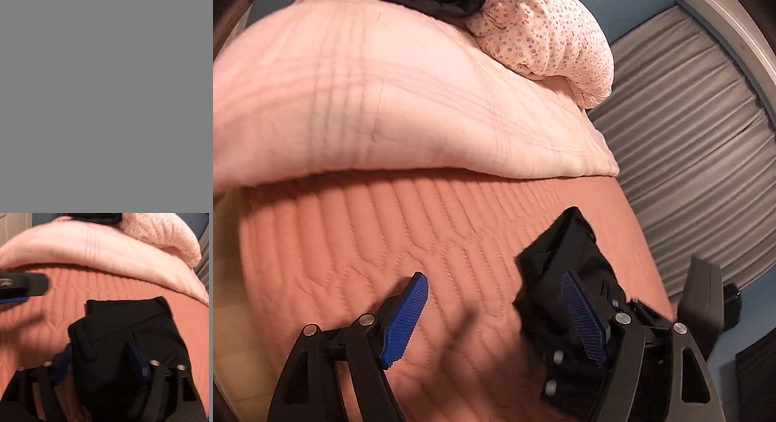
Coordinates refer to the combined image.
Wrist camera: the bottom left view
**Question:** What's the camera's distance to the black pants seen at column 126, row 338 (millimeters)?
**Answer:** approx. 128 mm

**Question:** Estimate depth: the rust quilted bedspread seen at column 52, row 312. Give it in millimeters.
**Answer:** approx. 126 mm

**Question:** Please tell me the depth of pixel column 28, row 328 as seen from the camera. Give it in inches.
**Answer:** approx. 4.1 in

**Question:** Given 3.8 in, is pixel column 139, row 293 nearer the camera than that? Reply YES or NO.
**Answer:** NO

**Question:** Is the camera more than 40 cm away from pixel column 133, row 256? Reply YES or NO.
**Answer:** NO

